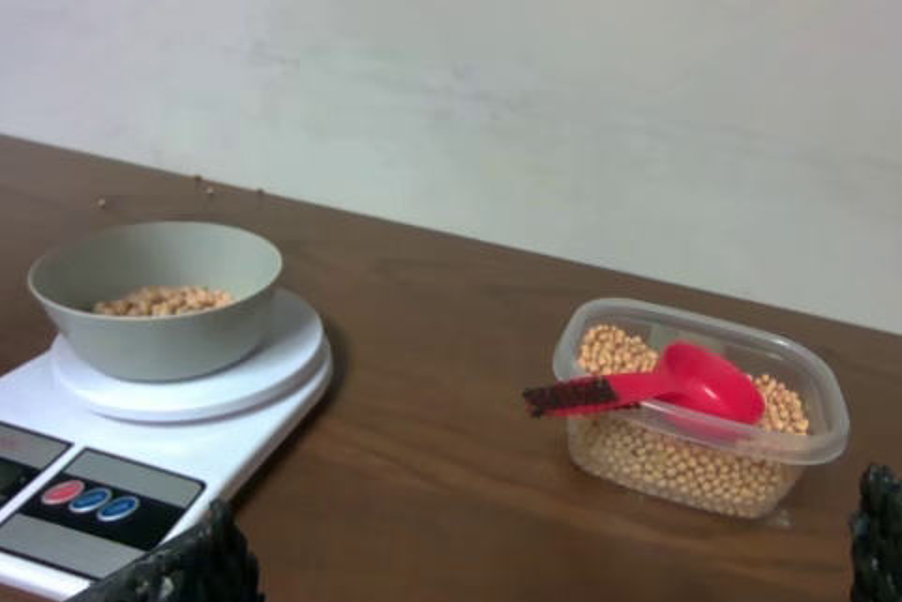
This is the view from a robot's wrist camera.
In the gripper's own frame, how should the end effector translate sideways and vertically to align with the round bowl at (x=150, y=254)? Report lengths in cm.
left by 23 cm and down by 4 cm
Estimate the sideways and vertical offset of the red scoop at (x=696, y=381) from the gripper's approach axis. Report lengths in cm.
right by 9 cm and down by 9 cm
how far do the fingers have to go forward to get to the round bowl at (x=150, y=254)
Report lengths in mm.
around 280 mm
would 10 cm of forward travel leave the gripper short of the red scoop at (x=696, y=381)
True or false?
true
